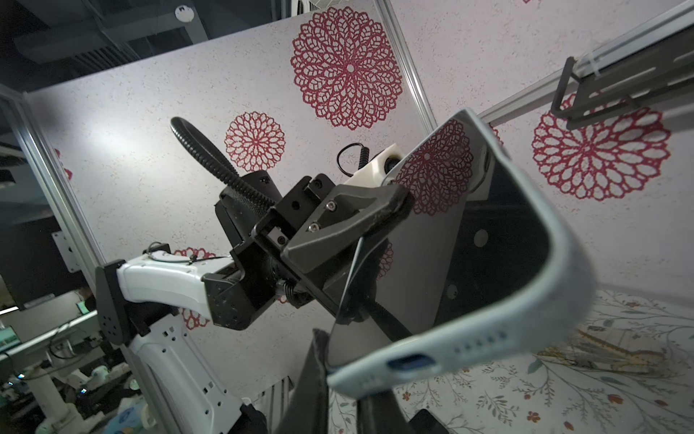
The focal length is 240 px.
Q1. Estimate the distance between the camera and the spot at pixel <189, 51>. Answer in inches. Digits only.
A1. 27.1

Q2. Work out how far the spot at pixel <308, 37> is from the camera's viewpoint. Answer in inches. Digits only.
A2. 30.3

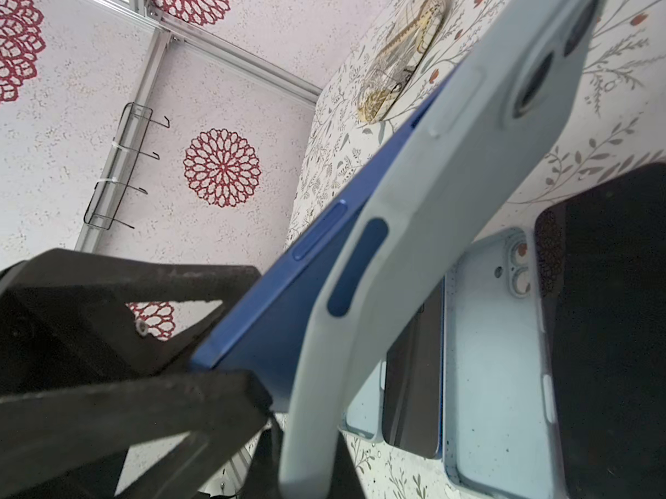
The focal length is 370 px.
Q3. Estimate the distance between the camera and the spot at pixel <129, 95>. Answer in inches. Digits only.
A3. 28.7

Q4. Work out how far the spot at pixel <473, 405> is from the camera's viewpoint. Answer in inches. Digits only.
A4. 9.7

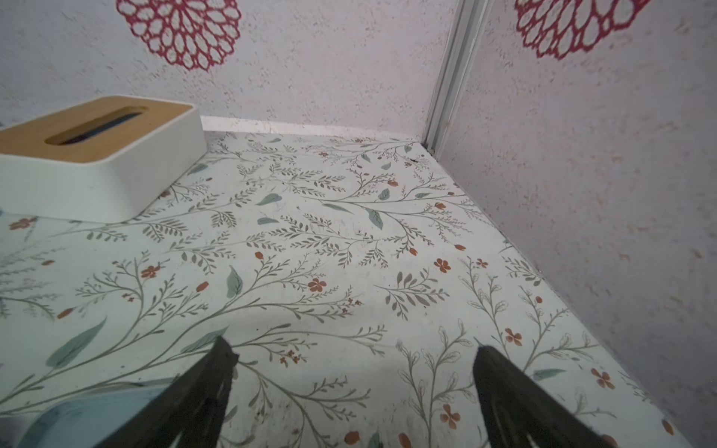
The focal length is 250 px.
Q5. Estimate the distance between the camera and the spot at pixel <73, 33>. Answer in inches. Digits only.
A5. 14.5

Q6. Work out how far the spot at pixel <534, 81> is from the camera's viewpoint. Answer in inches. Digits only.
A6. 13.4

